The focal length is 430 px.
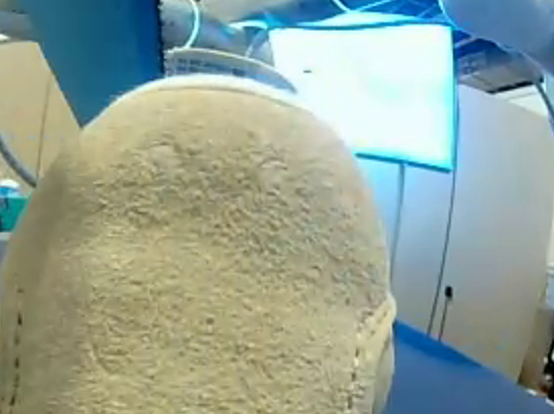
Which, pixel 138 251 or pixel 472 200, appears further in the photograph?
pixel 472 200

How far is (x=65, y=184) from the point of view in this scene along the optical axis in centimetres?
7.7

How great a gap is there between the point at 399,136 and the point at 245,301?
1.686 m

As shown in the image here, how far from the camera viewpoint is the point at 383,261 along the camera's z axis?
9.2 cm

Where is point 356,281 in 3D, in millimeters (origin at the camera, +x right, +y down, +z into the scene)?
(17, 15, 86)

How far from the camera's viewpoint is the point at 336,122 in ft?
5.628

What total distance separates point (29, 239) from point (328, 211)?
0.199ft

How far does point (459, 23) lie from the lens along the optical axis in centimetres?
43.7

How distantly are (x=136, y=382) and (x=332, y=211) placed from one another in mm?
51

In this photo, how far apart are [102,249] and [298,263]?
0.119 feet

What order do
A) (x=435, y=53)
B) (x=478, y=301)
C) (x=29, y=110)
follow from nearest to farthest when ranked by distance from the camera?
(x=435, y=53) → (x=29, y=110) → (x=478, y=301)

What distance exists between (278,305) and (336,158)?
3.5 cm

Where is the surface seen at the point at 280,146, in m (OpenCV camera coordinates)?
(0.001, -0.012, 0.086)

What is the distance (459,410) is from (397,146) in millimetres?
1480

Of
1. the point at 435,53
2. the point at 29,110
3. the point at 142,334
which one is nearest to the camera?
the point at 142,334

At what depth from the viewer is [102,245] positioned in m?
0.072

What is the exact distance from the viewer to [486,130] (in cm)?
242.0

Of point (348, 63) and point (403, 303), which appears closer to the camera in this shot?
point (348, 63)

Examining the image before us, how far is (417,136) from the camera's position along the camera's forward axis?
1.639 meters

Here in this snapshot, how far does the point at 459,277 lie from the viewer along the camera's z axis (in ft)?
7.784

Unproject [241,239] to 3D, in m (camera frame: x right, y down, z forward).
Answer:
(-0.006, 0.006, 0.078)

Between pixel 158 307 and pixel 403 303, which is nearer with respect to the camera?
pixel 158 307

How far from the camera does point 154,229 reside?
7.5cm
